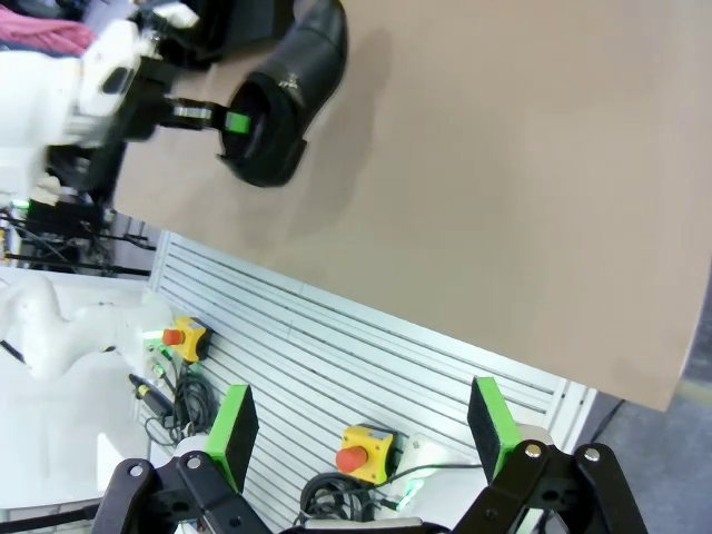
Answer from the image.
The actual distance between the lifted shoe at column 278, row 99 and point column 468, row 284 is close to 301 mm.
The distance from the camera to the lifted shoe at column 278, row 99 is 420 mm.
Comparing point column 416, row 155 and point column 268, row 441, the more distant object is point column 268, row 441.
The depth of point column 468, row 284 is 451 mm.
